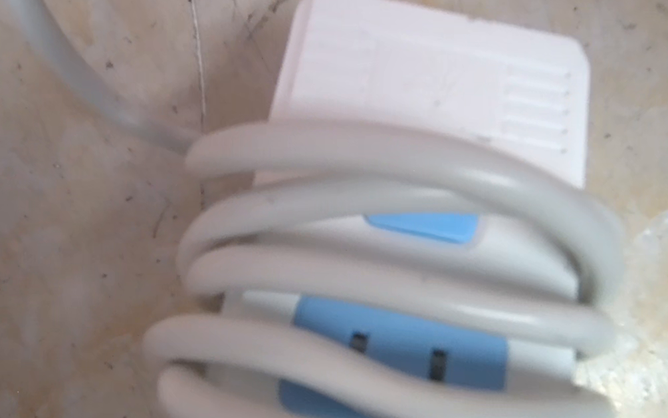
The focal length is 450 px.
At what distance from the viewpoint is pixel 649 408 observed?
0.12 meters

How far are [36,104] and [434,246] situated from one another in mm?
127

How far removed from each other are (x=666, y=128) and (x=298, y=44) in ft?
0.37

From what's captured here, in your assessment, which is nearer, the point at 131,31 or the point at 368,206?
the point at 368,206

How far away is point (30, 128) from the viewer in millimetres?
135

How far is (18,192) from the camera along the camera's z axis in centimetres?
13.3

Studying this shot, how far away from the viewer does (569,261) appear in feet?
0.22

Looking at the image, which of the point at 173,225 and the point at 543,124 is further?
the point at 173,225

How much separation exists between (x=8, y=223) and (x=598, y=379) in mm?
175

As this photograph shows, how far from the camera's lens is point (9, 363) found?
128 millimetres

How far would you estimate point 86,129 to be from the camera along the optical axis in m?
0.13

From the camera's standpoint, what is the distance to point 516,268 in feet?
0.21

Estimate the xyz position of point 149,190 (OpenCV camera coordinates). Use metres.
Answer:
(-0.053, -0.004, 0.132)

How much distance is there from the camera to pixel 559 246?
0.07 m

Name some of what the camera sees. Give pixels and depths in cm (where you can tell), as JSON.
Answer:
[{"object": "white cord", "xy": [389, 287]}, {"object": "power strip", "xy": [430, 80], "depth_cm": 8.0}]

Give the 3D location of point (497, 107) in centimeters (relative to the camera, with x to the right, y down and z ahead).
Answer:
(2.8, -1.6, 7.8)

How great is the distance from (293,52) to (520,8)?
0.280ft

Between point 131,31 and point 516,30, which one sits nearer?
point 516,30
